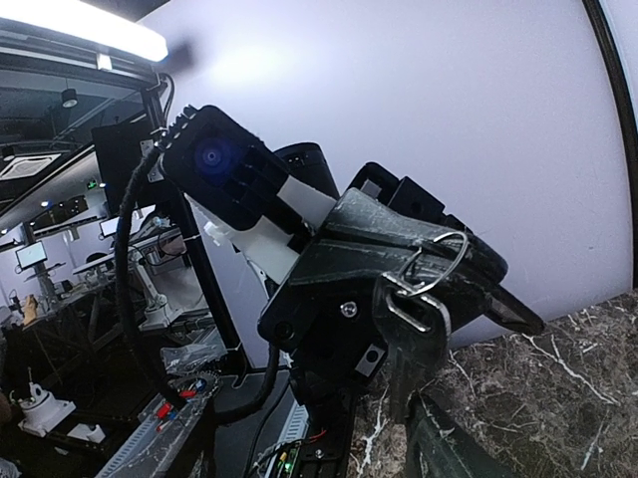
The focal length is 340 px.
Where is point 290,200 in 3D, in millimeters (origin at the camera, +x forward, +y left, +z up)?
(157, 9, 18)

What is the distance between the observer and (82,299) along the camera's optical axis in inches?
116.13

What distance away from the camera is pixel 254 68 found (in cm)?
63.8

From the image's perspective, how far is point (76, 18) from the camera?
1.157 ft

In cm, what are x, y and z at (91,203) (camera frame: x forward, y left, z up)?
(401.9, 299.2, 49.5)

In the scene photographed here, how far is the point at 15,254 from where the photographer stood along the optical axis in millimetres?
2452

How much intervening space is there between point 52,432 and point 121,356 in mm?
2716

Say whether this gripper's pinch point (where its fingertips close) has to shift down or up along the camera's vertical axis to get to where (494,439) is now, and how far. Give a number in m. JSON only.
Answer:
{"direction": "down", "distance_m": 0.233}

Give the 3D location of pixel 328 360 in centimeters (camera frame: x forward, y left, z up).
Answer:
(14.4, -0.8, -5.3)

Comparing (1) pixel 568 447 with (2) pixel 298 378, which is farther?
(2) pixel 298 378

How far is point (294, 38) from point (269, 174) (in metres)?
0.603

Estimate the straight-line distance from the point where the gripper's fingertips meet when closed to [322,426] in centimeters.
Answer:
50.6

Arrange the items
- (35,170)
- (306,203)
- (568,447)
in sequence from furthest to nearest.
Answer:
(35,170)
(568,447)
(306,203)

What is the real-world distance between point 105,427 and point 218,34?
3.100 feet

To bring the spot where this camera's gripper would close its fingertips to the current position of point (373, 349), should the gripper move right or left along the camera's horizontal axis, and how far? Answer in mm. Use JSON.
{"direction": "right", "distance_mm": 29}

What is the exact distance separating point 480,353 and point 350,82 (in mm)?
590

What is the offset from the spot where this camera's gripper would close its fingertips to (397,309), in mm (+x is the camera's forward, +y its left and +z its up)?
(-11, -22, 34)

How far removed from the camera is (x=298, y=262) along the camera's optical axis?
13.7 centimetres

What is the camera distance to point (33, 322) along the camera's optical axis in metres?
2.297

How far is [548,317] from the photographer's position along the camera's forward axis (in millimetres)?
636

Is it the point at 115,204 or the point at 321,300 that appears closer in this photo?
the point at 321,300

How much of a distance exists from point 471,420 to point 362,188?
462 mm

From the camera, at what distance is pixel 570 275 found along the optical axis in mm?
610

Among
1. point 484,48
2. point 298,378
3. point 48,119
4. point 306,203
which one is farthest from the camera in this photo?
point 48,119

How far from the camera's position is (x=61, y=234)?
3136 mm

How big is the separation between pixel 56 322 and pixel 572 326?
11.983 feet

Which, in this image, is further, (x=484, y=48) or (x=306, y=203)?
(x=484, y=48)
